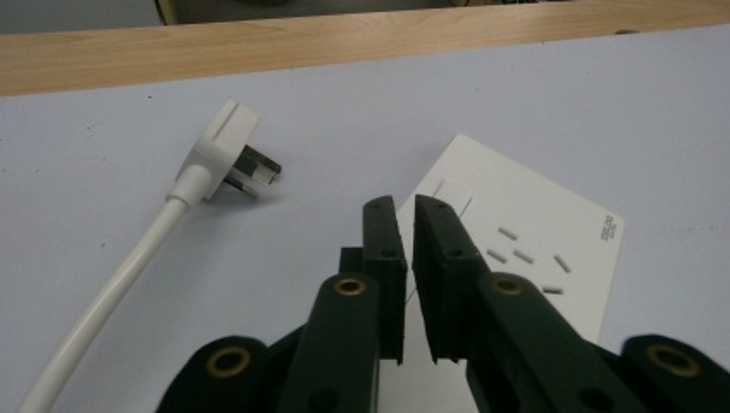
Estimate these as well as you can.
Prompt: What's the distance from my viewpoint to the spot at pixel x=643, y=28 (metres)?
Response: 0.387 m

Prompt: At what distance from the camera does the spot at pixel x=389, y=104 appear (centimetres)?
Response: 22.8 cm

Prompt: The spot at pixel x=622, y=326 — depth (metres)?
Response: 0.162 m

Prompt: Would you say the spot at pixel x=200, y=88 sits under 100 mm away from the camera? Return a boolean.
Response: false

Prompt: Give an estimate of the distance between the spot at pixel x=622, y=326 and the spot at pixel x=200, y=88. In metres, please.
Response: 0.244 m

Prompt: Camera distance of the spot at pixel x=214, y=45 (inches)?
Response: 10.7 in

